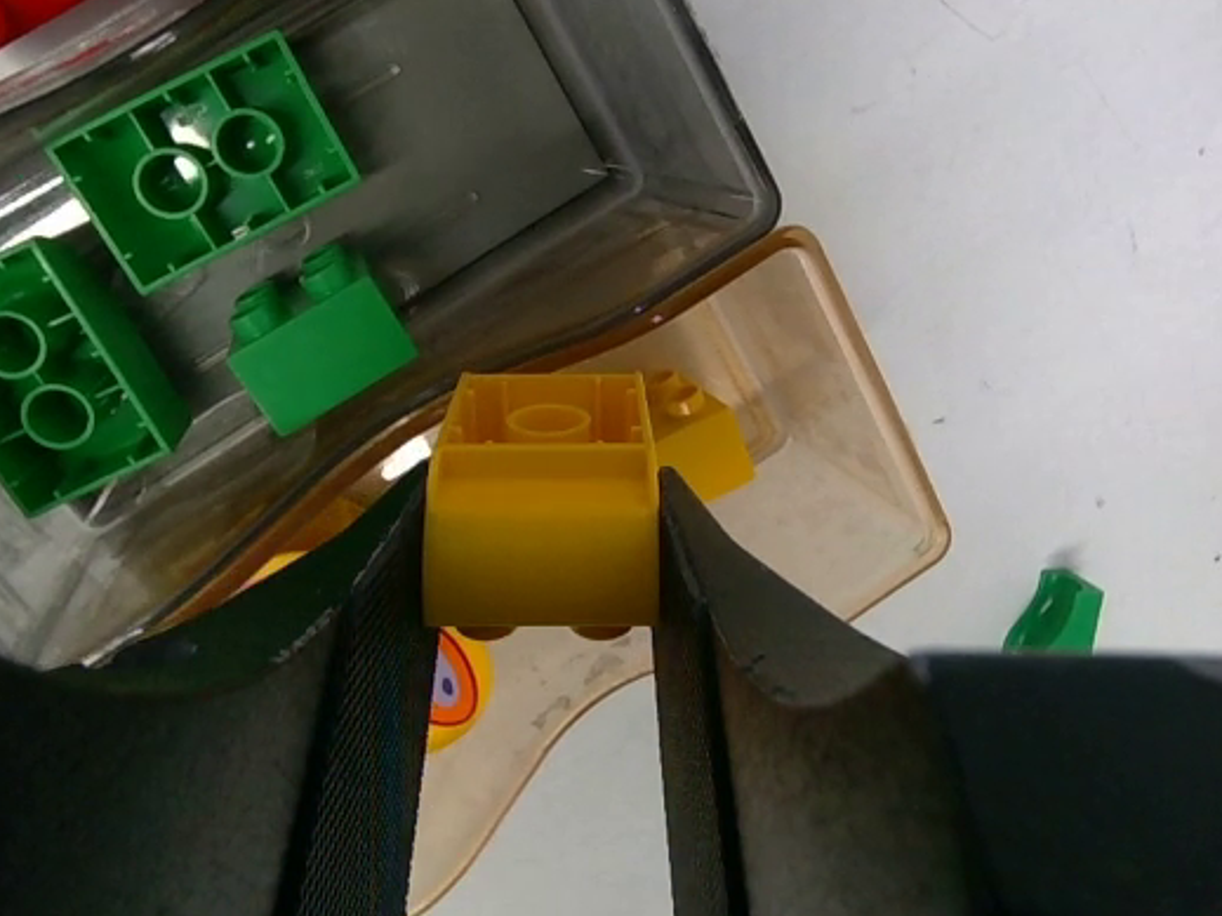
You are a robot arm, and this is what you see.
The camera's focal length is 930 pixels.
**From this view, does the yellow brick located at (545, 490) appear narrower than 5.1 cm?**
yes

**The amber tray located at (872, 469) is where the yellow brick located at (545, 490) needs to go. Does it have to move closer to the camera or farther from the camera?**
farther

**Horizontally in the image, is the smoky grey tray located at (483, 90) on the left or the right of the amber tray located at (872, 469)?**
left

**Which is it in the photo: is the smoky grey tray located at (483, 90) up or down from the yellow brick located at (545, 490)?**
up

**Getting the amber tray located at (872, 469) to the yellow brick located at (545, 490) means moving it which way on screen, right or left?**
left

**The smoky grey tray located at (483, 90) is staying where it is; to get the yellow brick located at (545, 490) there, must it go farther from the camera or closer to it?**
farther

